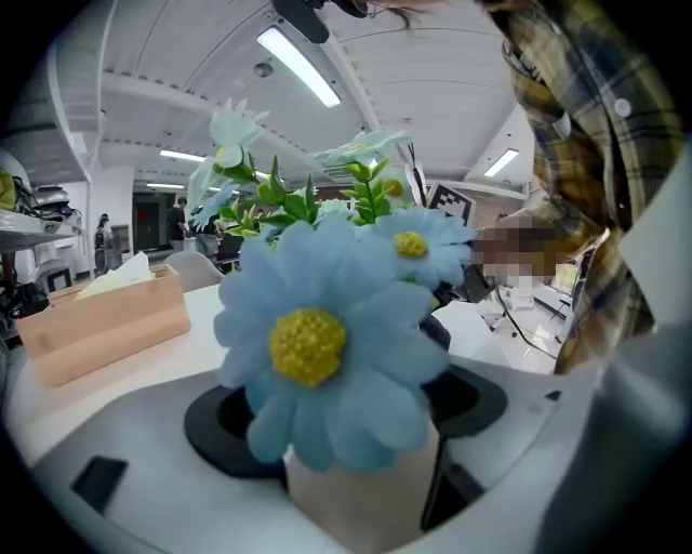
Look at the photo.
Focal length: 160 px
Looking through the camera, the spot at pixel (385, 124) is about 7.3 feet away.
The spot at pixel (212, 275) appears at a camera distance of 2.6 feet.
The camera depth at the spot at pixel (458, 297) is 0.7 feet.
